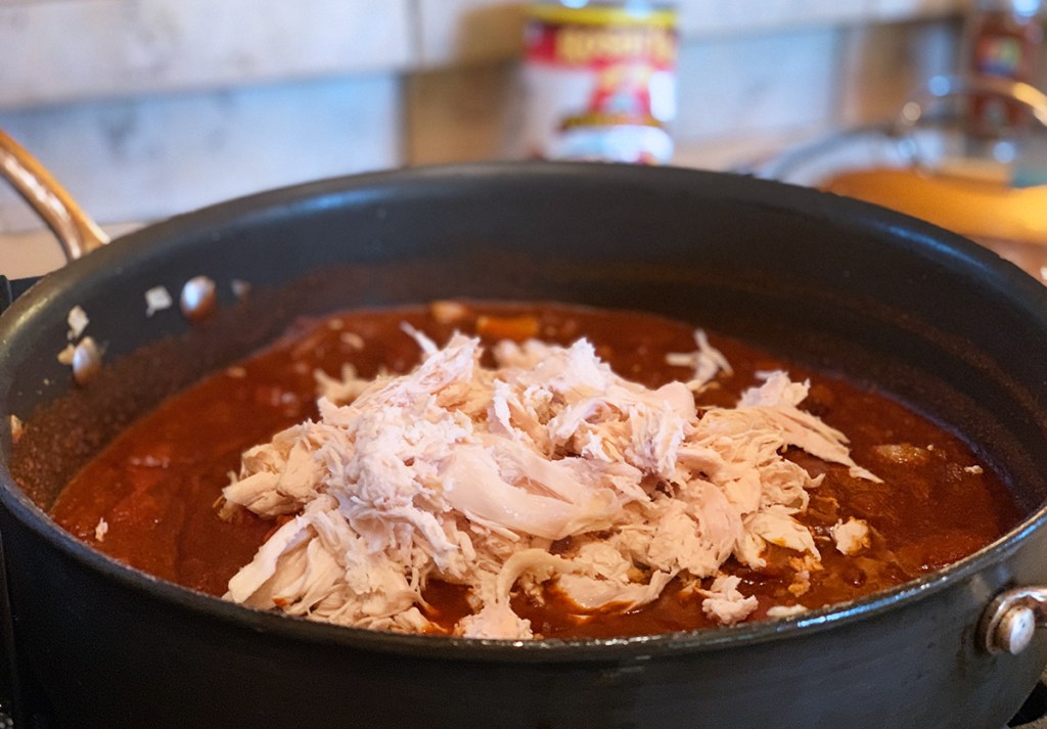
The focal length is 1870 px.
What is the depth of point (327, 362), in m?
0.67
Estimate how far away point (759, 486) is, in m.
0.53
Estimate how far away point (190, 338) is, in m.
0.65
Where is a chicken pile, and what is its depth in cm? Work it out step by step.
Pixel: (526, 490)
Edge pixels: (222, 511), (871, 474)
Apparent size = sqrt((871 - 222)^2 + (511 - 474)^2) = 650 px
True size: about 18.0 cm
Depth = focal length * true size / apparent size = 1870 * 18.0 / 650 = 51.8 cm
